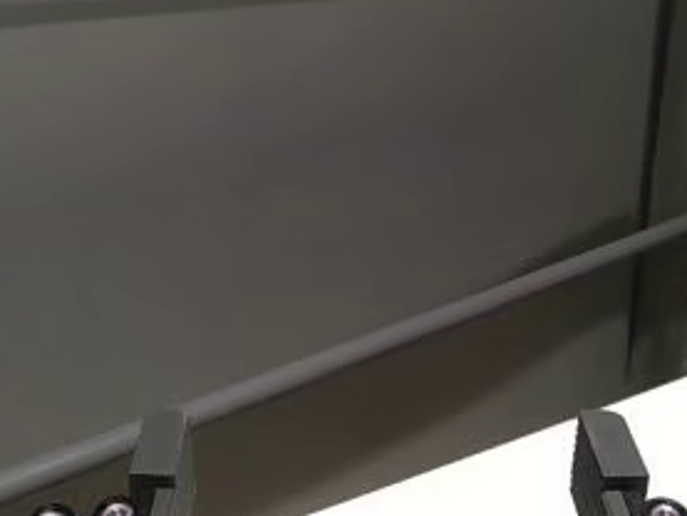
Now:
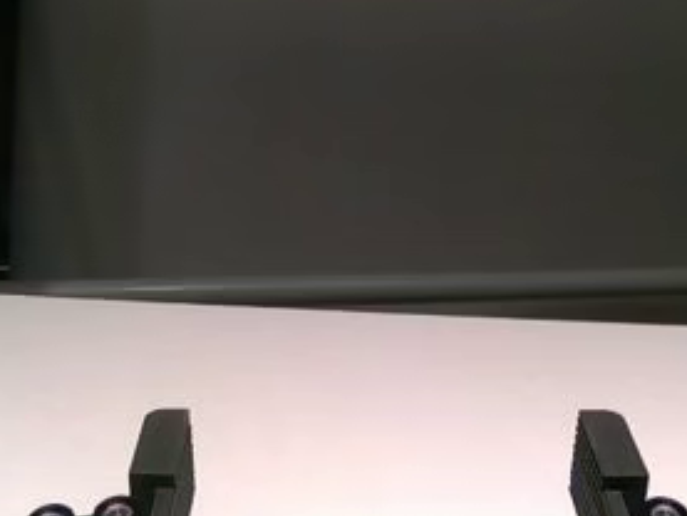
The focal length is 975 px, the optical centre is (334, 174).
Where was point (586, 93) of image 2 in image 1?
[201, 186]
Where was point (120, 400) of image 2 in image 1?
out of view
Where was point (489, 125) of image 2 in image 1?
[109, 244]
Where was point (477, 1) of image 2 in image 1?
[65, 122]
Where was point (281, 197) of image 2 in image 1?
out of view
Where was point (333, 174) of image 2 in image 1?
out of view
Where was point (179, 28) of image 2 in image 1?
out of view
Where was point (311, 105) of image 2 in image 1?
out of view
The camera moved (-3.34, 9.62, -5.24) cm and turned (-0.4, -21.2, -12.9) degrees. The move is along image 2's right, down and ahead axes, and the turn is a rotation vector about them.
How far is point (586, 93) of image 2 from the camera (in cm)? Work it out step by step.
In image 1: (201, 186)
Lens distortion: small
Corrected for the turn = (201, 186) rotated by (0.4, 21.2, 12.9) degrees = (565, 190)
Shift in y = 190 - 93 = 97 px
Pixels from centre = 190 - 174 = 16 px
Depth = (focal length * move down - pixels from centre * move ahead) / shift = (975 * 9.62 - 16 * (-5.24)) / 97 = (9379.5 - (-83.84)) / 97 = 9463.34 / 97 = 97.6 cm
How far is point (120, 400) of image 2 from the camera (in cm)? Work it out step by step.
In image 1: out of view, so can't triangulate
Depth: about 38.4 cm
